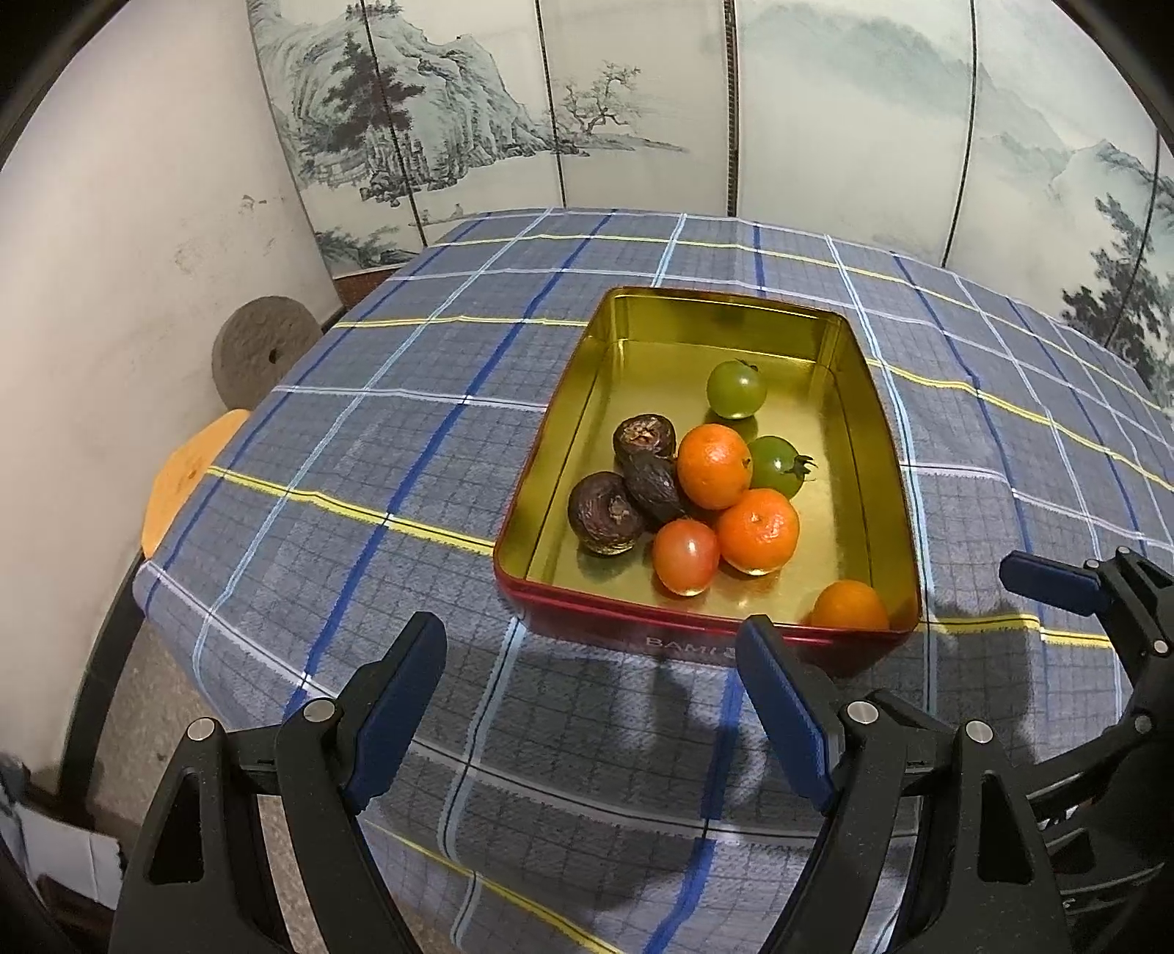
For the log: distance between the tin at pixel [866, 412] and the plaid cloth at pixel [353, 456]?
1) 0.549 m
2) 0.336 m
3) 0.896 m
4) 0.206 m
2) 0.336 m

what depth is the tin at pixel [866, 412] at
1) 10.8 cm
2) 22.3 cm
2) 22.3 cm

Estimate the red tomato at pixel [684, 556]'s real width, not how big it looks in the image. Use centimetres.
3.1 cm

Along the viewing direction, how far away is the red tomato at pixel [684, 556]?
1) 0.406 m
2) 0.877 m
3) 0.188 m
3) 0.188 m

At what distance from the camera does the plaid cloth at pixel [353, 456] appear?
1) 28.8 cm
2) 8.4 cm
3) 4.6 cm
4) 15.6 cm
1) 28.8 cm

